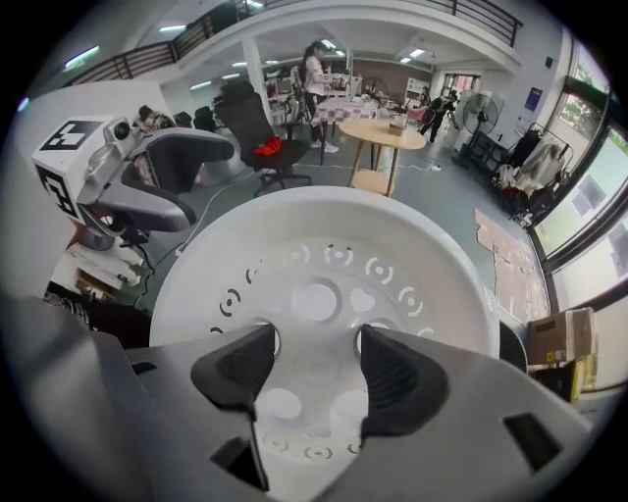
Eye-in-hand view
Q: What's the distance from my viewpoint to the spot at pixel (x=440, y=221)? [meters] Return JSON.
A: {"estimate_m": 1.47}
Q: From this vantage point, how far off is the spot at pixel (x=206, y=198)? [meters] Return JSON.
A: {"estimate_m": 1.89}
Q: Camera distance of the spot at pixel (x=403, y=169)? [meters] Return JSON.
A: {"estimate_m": 2.08}
